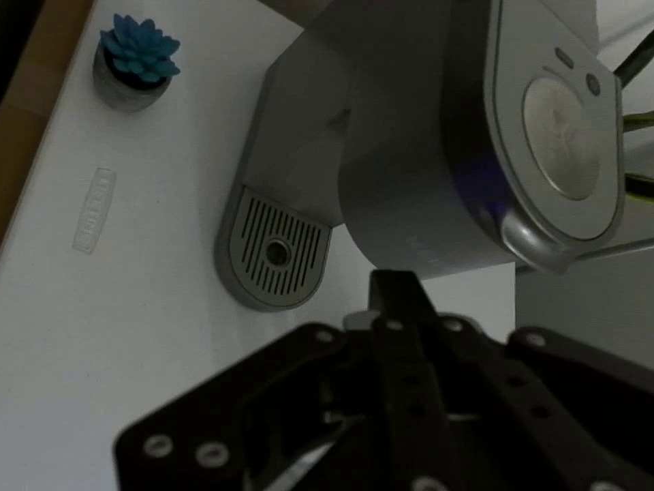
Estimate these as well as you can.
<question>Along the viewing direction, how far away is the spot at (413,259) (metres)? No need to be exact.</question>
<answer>0.33 metres</answer>
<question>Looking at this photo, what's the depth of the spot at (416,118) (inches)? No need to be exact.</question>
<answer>11 inches</answer>
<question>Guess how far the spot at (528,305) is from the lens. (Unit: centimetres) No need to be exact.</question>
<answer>114 centimetres</answer>
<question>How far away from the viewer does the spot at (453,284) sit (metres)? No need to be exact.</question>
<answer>0.63 metres</answer>
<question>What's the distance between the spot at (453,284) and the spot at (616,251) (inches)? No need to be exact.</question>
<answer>11 inches</answer>
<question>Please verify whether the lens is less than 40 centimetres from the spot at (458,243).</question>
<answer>yes</answer>
